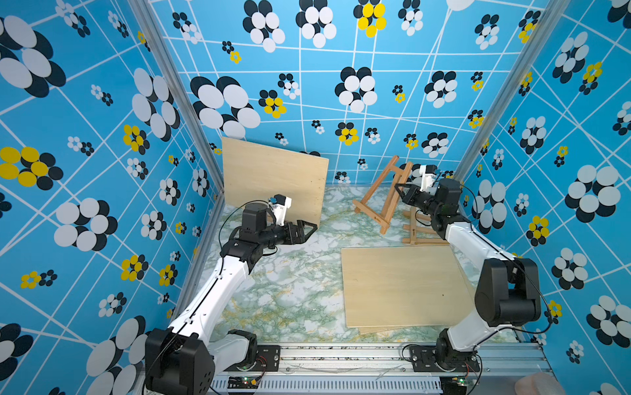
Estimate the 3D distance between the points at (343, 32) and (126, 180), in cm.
80.1
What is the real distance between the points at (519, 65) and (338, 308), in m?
1.026
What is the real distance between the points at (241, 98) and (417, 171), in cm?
70.2
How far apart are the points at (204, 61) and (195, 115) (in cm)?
22.1
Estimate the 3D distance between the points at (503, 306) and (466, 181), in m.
0.851
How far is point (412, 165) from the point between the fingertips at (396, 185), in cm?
8.9
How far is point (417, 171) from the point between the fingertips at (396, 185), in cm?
9.7
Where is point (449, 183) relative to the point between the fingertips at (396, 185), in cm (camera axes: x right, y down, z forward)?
9.8, 0.9, -18.0
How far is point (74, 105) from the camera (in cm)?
53.1
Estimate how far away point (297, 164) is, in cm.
91.3
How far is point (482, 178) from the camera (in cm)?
105.4
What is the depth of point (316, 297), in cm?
88.1
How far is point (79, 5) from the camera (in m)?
0.538
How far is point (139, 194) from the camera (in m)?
0.723
